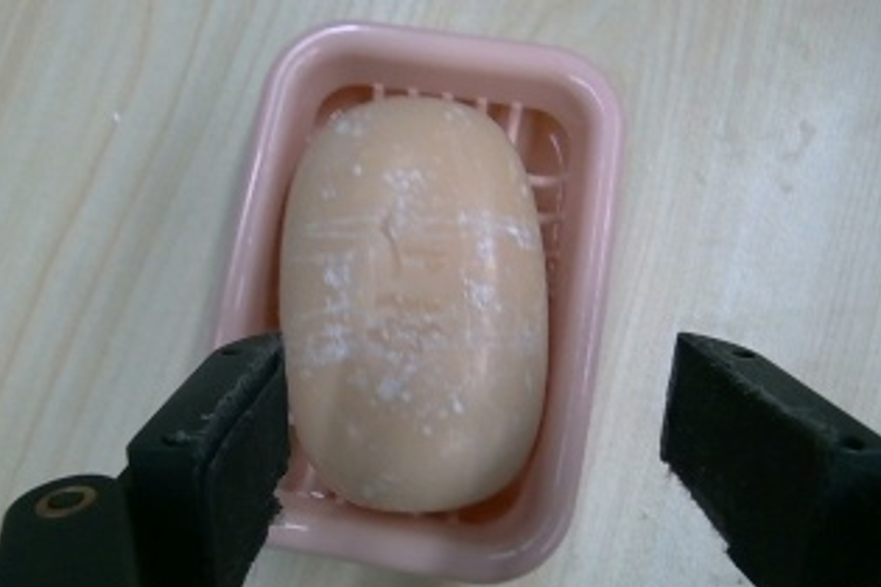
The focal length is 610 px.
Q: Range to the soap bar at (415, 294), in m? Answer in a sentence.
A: The soap bar at (415, 294) is at a depth of 0.123 m.
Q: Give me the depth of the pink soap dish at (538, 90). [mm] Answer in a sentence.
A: In this image, the depth of the pink soap dish at (538, 90) is roughly 146 mm.
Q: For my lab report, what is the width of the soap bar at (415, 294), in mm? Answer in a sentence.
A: To grasp the soap bar at (415, 294), the gripper must open about 56 mm.
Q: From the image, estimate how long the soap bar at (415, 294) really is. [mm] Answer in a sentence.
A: The length of the soap bar at (415, 294) is about 89 mm.
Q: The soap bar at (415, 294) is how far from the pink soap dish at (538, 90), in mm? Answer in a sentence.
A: The 3D distance between the pink soap dish at (538, 90) and the soap bar at (415, 294) comes to 63 mm.
